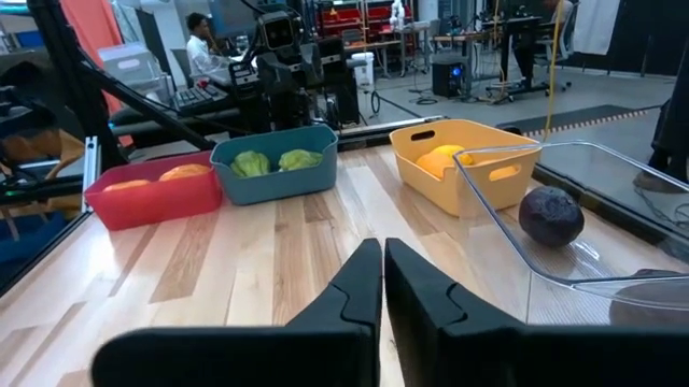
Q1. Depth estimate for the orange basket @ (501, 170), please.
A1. It's 17.1in away.

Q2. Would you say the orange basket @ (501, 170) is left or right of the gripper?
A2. The orange basket @ (501, 170)? right.

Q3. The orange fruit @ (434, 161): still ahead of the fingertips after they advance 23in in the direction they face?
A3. no

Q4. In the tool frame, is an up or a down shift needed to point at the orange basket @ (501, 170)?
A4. The gripper should go down.

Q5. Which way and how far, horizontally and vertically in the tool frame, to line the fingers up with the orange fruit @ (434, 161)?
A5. You'd move 4.4in right and 2.9in down.

